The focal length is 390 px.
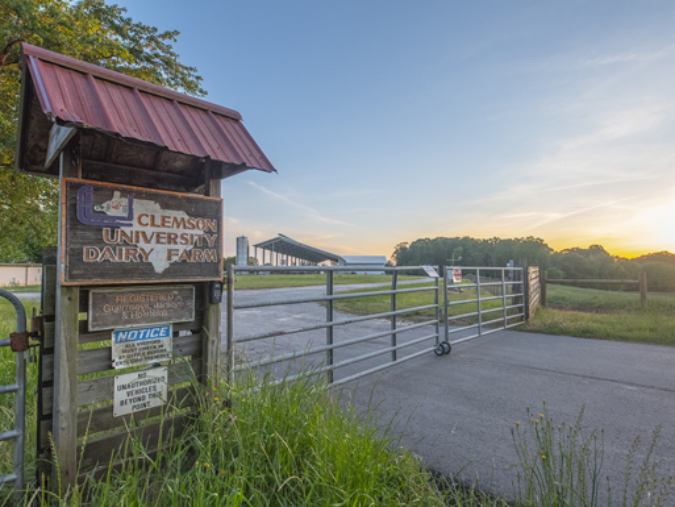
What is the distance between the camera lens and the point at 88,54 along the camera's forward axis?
407 inches

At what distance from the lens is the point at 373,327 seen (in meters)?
9.68

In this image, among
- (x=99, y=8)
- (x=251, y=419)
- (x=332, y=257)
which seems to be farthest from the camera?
(x=332, y=257)

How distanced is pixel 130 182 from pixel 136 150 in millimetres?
313

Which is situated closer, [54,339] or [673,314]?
[54,339]

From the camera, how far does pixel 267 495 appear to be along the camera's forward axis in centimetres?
209

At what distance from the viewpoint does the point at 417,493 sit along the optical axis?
7.04ft

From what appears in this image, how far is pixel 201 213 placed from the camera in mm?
2778

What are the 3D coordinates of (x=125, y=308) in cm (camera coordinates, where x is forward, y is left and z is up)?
(249, 129, -34)

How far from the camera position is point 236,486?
2.00m

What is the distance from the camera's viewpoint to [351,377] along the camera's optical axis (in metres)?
4.47

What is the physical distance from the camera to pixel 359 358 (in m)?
4.71

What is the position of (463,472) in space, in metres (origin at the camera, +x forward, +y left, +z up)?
(2.68, -0.90, -1.54)

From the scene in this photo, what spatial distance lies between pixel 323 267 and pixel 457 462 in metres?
1.96

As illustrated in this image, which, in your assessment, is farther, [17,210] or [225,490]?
[17,210]

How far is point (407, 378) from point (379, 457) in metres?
2.90

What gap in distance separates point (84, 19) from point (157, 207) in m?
10.8

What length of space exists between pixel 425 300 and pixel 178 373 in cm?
1265

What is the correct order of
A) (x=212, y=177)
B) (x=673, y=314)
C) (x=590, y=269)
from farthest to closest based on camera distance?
1. (x=590, y=269)
2. (x=673, y=314)
3. (x=212, y=177)

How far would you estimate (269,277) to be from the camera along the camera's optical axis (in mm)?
34594

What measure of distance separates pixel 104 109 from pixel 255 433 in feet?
6.75

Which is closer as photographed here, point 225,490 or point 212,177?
point 225,490

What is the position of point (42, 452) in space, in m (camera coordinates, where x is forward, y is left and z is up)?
(2.35, 1.68, -1.14)
